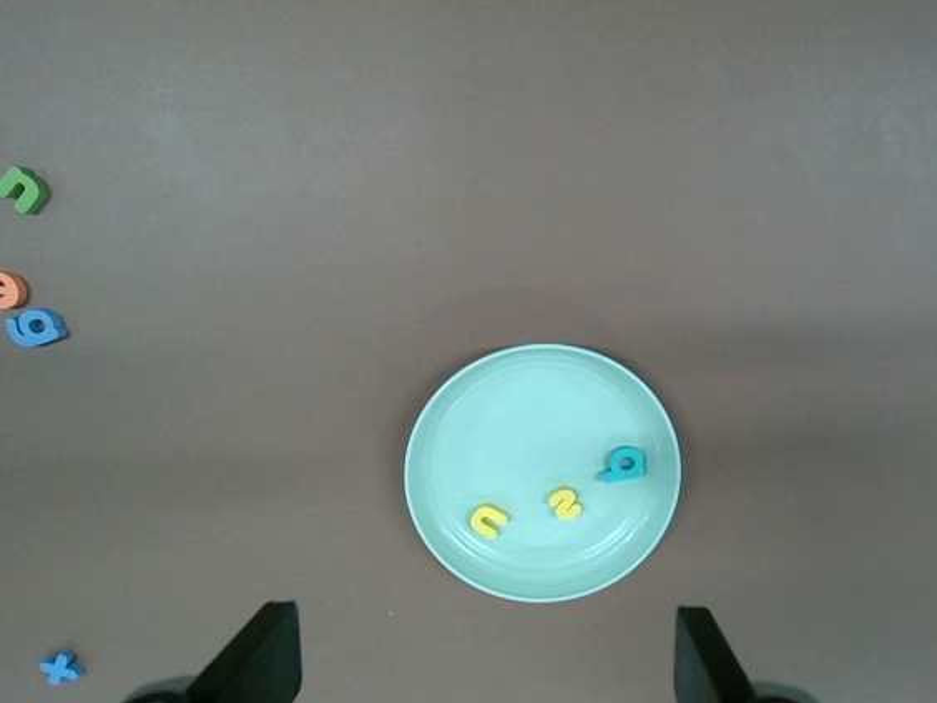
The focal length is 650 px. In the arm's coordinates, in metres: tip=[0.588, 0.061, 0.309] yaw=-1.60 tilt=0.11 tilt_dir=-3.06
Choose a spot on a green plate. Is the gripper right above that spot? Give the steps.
Green plate: at (499, 408)
Going straight down, the gripper lands at: (511, 377)
Gap right in the image ~ -0.009 m
Gap up in the image ~ -0.023 m
Image right, in the arm's axes = (cos(yaw), sin(yaw)) = (cos(-1.60), sin(-1.60)) = (-0.029, -1.000)
Image up, in the arm's axes = (-sin(yaw), cos(yaw)) = (1.000, -0.029)
Move = gap right * image right + gap up * image up = -0.009 * (-0.029, -1.000) + (-0.023) * (1.000, -0.029) = (-0.023, 0.010) m
Target = tip + move = (0.588, 0.061) + (-0.023, 0.010) = (0.565, 0.071) m
Length of the move = sqrt((-0.023)**2 + 0.010**2) = 0.025 m
Lined up (within 0.02 m)? 0.025 >= 0.02, so no
